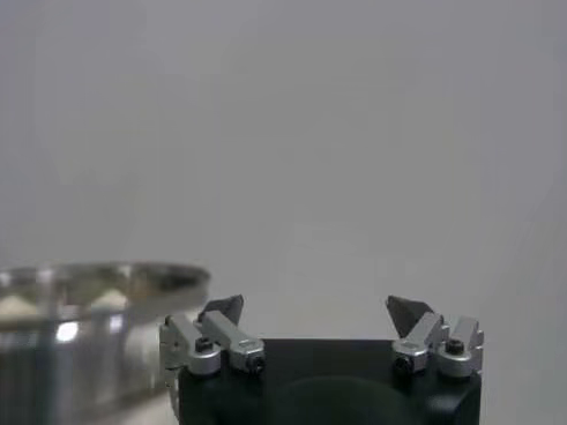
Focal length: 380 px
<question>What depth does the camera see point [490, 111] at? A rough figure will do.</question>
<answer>19 inches</answer>
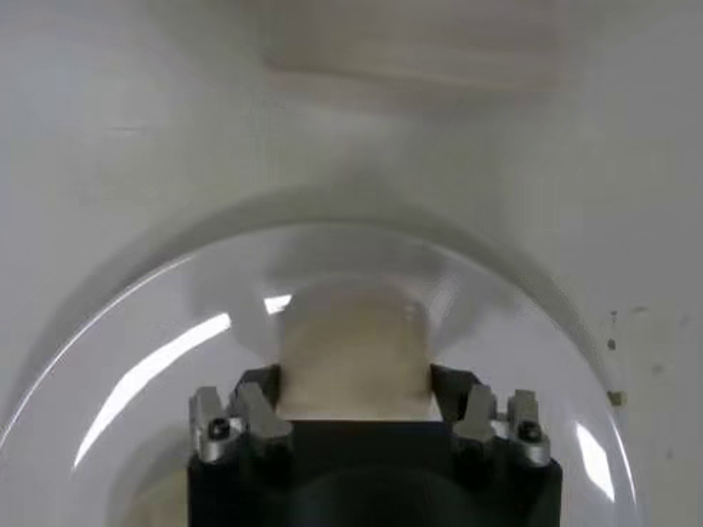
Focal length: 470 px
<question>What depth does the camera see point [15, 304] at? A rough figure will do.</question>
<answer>9 inches</answer>
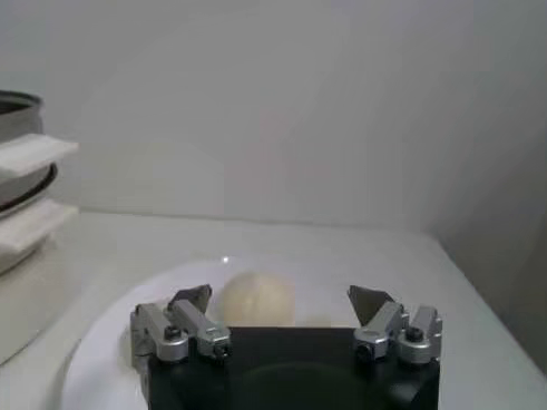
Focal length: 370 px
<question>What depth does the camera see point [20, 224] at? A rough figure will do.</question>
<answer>12 inches</answer>
